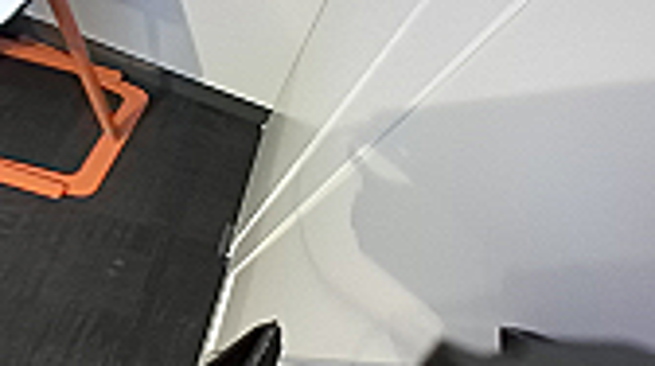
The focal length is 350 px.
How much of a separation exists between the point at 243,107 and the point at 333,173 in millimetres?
921

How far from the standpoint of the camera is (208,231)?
1.119 meters

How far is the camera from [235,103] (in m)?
1.267

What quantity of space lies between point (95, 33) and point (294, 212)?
97.1cm

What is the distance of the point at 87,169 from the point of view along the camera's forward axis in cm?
102.8

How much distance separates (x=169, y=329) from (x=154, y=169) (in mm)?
494

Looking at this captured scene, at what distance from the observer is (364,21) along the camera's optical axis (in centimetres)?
52.5

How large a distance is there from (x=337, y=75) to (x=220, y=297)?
0.765 m

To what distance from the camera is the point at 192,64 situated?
3.707 ft

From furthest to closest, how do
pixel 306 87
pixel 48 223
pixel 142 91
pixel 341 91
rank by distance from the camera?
pixel 142 91
pixel 48 223
pixel 306 87
pixel 341 91

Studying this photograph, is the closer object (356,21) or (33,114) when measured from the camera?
(356,21)

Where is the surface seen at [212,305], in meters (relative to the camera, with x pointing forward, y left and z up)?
(1.040, 0.329, -0.338)

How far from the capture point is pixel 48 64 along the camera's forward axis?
1.095 m

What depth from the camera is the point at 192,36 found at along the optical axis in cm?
103.5

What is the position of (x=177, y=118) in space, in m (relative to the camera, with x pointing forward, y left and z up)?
(1.224, 0.511, 0.260)

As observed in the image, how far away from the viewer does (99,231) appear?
987mm

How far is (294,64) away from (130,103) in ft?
1.879

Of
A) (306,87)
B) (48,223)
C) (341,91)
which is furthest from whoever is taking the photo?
(48,223)

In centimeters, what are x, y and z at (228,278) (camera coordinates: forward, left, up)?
(104.5, 28.4, -25.7)

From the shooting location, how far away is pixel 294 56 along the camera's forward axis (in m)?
1.051

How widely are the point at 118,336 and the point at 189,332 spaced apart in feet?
0.573

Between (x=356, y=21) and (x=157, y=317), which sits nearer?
(x=356, y=21)
